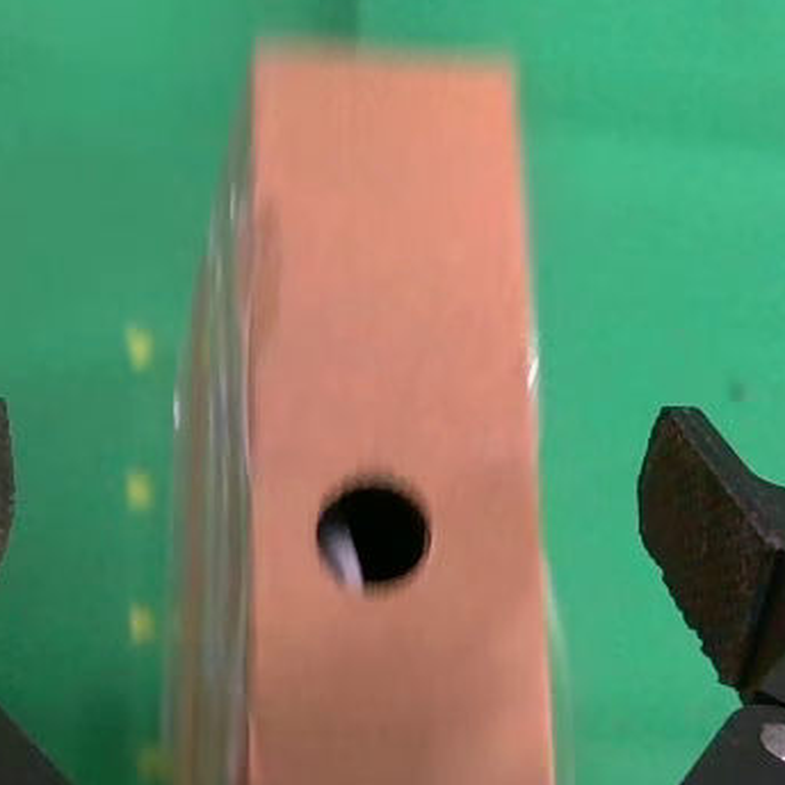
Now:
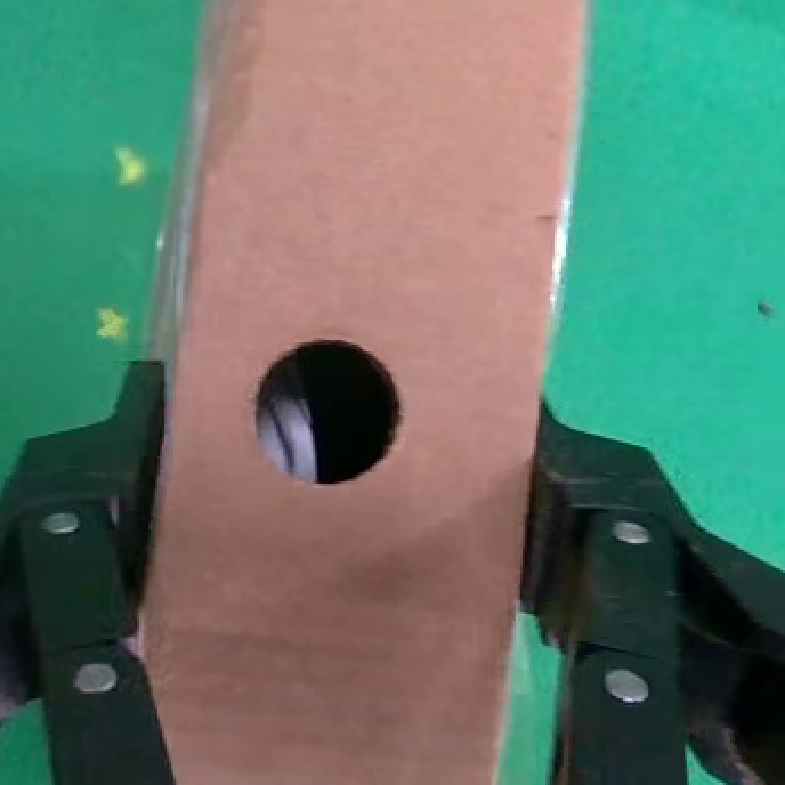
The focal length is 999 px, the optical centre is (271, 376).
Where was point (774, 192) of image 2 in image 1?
[725, 285]
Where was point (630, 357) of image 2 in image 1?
[621, 452]
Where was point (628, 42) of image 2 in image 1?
[568, 173]
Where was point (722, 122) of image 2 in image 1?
[665, 230]
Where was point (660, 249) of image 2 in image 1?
[630, 350]
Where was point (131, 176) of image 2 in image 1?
[142, 350]
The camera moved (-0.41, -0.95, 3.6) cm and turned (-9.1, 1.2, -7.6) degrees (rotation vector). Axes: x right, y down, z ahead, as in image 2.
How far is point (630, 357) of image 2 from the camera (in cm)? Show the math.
In image 1: (621, 452)
Lens distortion: small
Corrected for the turn = (621, 452) rotated by (9.1, -1.2, 7.6) degrees = (594, 337)
Shift in x = 594 - 630 = -36 px
Pixels from centre = 594 - 271 = 323 px
Depth = (focal length * move right - pixels from centre * move ahead) / shift = (999 * (-0.41) - 323 * 3.6) / (-36) = (-409.59 - 1162.8) / (-36) = -1572.39 / (-36) = 43.7 cm
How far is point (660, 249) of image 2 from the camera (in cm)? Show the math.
In image 1: (630, 350)
Lens distortion: small
Corrected for the turn = (630, 350) rotated by (9.1, -1.2, 7.6) degrees = (622, 238)
Shift in x = 622 - 660 = -38 px
Pixels from centre = 622 - 271 = 351 px
Depth = (focal length * move right - pixels from centre * move ahead) / shift = (999 * (-0.41) - 351 * 3.6) / (-38) = (-409.59 - 1263.6) / (-38) = -1673.19 / (-38) = 44.0 cm
